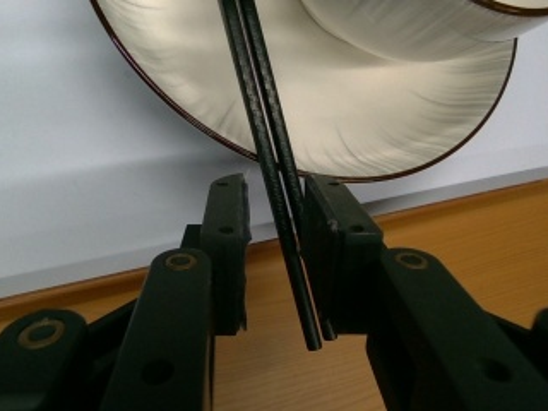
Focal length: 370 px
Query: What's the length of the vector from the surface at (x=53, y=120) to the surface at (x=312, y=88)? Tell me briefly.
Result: It's about 3.9 in.
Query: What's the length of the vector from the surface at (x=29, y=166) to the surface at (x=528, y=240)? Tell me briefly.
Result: It's about 8.6 in.
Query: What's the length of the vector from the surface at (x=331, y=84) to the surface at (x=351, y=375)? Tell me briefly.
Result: It's about 4.7 in.
